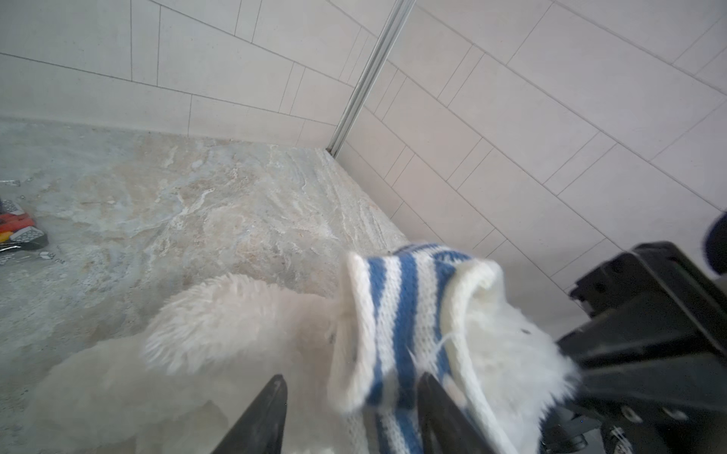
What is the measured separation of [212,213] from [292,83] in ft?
1.324

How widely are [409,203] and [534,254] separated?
0.347 m

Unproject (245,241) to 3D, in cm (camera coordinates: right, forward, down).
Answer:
(-17.9, 43.4, 0.0)

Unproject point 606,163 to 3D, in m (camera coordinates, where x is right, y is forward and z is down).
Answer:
(0.526, 0.521, -0.150)

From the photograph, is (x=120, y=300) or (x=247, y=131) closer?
(x=120, y=300)

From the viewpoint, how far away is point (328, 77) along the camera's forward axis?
0.705m

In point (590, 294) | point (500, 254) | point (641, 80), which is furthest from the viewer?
point (500, 254)

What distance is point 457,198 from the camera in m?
0.704

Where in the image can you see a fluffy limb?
[236, 318]

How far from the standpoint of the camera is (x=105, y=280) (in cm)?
29.2

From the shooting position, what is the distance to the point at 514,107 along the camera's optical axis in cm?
59.4

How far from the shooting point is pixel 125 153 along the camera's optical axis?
425mm

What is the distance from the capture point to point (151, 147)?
464mm

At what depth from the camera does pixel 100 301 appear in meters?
0.278

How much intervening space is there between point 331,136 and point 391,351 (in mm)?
868

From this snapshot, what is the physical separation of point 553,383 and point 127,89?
664mm

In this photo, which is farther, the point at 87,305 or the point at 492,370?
the point at 87,305

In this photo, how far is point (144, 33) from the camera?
41.7 cm
